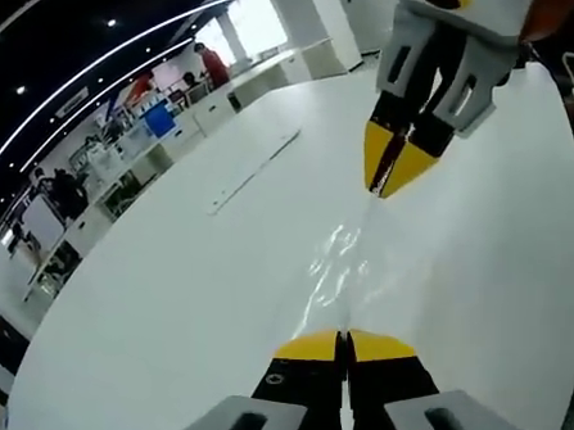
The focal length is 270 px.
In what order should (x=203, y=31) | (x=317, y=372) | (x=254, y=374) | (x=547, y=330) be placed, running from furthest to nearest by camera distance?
(x=203, y=31), (x=254, y=374), (x=547, y=330), (x=317, y=372)

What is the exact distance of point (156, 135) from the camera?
90.55 inches

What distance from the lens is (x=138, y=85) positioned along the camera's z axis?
5.376 meters

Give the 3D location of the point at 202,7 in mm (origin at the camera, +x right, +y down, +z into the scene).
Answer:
(-2118, -4412, 4445)

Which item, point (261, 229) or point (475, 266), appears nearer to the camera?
point (475, 266)

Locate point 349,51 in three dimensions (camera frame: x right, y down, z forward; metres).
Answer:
(0.959, -2.757, 3.906)

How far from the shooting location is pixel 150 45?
509.2cm

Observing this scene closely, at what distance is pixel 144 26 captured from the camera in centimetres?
406.1

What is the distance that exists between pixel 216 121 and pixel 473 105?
2.603 metres

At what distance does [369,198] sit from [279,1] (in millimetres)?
5088

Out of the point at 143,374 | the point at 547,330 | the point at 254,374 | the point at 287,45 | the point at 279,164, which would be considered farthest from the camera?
the point at 287,45

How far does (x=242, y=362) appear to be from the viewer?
10.14 inches

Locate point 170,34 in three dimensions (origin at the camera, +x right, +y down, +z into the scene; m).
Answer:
(-3.104, -4.258, 5.110)

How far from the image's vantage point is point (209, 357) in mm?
281

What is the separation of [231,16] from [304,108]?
6157 millimetres

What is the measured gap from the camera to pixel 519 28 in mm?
68

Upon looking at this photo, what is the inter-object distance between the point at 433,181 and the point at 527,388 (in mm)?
275

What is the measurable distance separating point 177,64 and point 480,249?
6.993m

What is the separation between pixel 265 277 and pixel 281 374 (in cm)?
26.4

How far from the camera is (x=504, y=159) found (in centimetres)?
27.5

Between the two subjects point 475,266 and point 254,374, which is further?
point 254,374

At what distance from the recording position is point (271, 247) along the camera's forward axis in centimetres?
37.5

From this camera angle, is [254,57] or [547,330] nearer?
[547,330]
